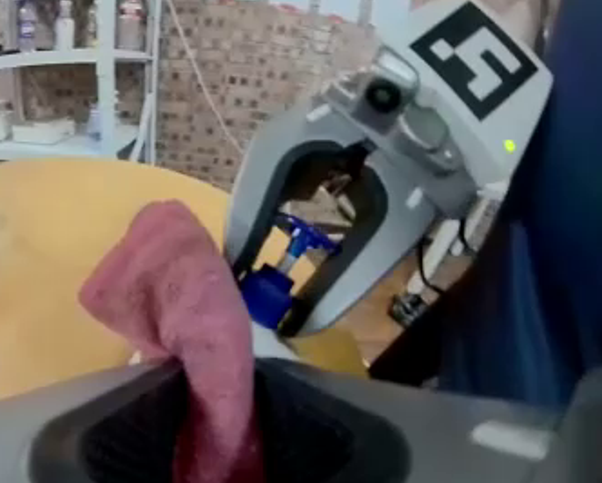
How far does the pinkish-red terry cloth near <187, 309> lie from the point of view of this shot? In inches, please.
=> 3.4 inches
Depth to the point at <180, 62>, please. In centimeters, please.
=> 110.4 centimeters
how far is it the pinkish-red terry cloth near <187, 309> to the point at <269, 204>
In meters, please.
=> 0.065 meters
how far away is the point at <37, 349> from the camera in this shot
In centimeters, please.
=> 16.9 centimeters
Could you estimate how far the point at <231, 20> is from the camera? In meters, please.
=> 1.058 meters
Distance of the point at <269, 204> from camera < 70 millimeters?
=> no
